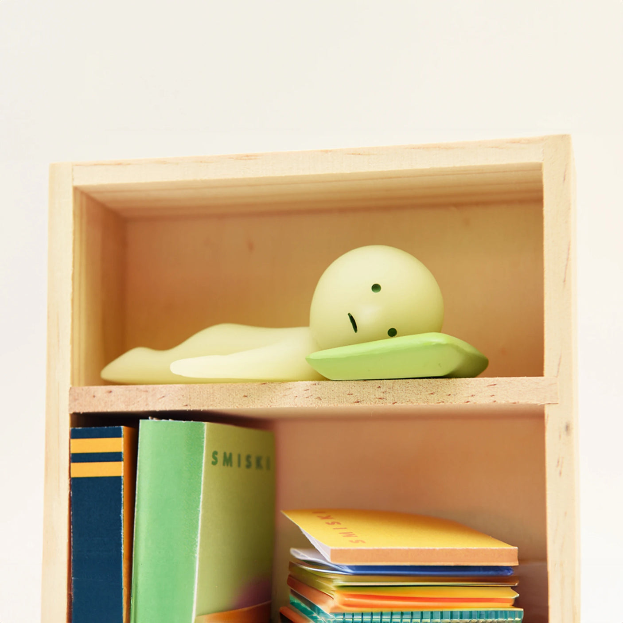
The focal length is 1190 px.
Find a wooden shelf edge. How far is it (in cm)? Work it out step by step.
Location: (316, 395)
Edge pixels: (69, 403), (555, 392)
Apparent size = √((555 - 69)² + (403 - 392)²) = 486 px
Actual size ≈ 9.1 cm
Distance from the camera = focal length × actual size / apparent size = 1190 × 9.1 / 486 = 22.3 cm
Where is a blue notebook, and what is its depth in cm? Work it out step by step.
Location: (394, 570)
Edge pixels: (290, 551), (512, 574)
Apparent size = √((512 - 290)² + (574 - 551)²) = 223 px
Actual size ≈ 4.1 cm
Distance from the camera = focal length × actual size / apparent size = 1190 × 4.1 / 223 = 21.9 cm
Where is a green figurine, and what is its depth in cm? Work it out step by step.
Location: (335, 341)
Edge pixels: (101, 375), (441, 313)
Apparent size = √((441 - 101)² + (375 - 313)²) = 346 px
Actual size ≈ 6.5 cm
Distance from the camera = focal length × actual size / apparent size = 1190 × 6.5 / 346 = 22.4 cm
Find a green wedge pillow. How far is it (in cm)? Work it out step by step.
Location: (400, 359)
Edge pixels: (307, 361), (484, 356)
Apparent size = √((484 - 307)² + (361 - 356)²) = 177 px
Actual size ≈ 3.2 cm
Distance from the camera = focal length × actual size / apparent size = 1190 × 3.2 / 177 = 21.5 cm
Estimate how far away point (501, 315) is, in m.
0.27
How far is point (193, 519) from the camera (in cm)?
22.7
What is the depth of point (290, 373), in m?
0.23
